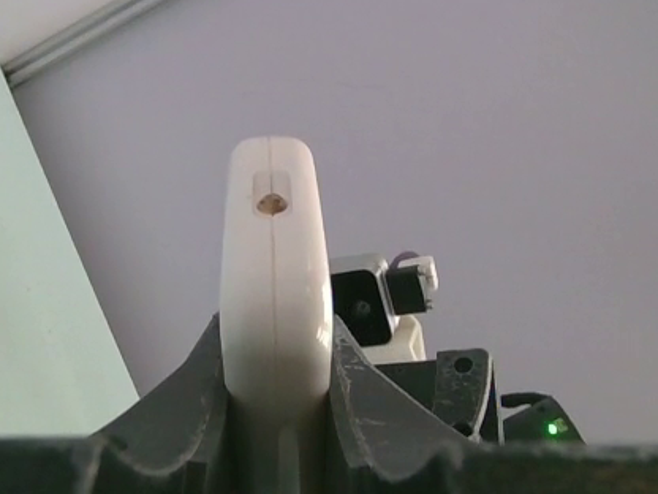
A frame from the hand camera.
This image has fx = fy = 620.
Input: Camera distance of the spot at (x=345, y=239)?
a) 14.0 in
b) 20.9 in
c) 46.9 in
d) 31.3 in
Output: d
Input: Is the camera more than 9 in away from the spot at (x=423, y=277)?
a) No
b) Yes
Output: b
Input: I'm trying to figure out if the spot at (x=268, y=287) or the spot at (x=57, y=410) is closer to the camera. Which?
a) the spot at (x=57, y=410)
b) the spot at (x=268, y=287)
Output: b
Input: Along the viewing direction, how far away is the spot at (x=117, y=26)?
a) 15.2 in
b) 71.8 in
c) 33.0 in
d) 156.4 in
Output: c
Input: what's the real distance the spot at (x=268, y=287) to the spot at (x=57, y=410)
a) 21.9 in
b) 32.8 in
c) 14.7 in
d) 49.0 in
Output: a
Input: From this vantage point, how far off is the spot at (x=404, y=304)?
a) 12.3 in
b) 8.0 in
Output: a
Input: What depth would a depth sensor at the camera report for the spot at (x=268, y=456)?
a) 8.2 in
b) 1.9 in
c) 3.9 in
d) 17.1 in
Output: c
